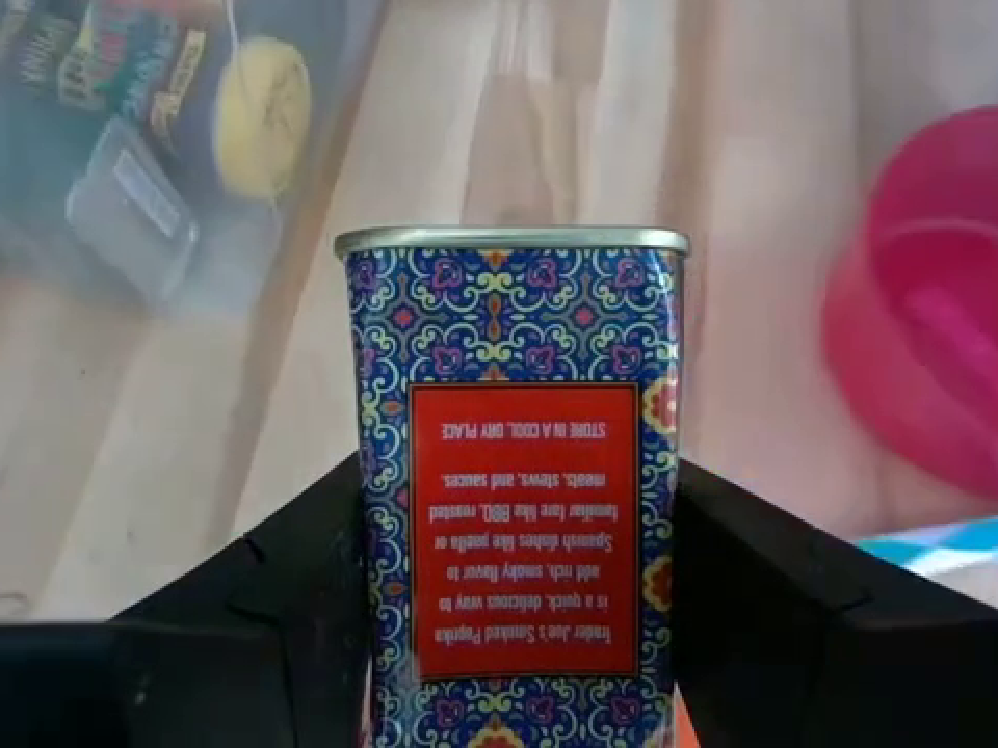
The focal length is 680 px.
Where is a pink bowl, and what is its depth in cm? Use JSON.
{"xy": [974, 298], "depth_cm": 22.1}
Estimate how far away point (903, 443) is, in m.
0.195
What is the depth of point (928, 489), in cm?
19.8
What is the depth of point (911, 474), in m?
0.200
